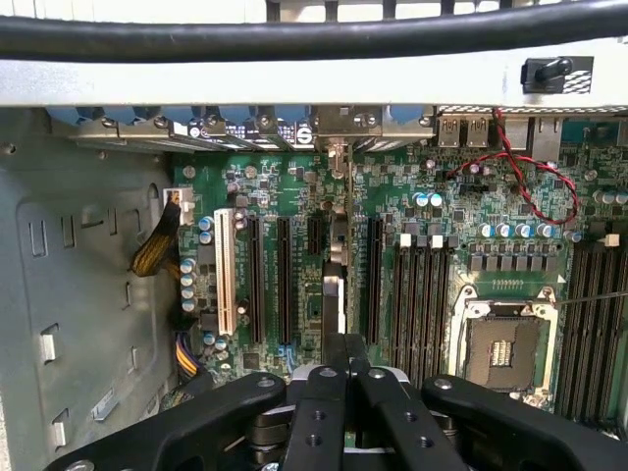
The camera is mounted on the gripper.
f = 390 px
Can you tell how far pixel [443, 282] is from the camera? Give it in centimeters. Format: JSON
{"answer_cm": 26.8}
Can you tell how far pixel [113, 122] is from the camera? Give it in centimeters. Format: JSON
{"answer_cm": 14.8}
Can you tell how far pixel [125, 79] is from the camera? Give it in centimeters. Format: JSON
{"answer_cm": 10.5}
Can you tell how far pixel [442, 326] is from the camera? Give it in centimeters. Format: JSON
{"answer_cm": 27.2}
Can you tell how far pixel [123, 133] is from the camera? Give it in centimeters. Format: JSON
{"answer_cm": 14.9}
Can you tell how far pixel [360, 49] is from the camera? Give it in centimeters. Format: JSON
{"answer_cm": 10.1}
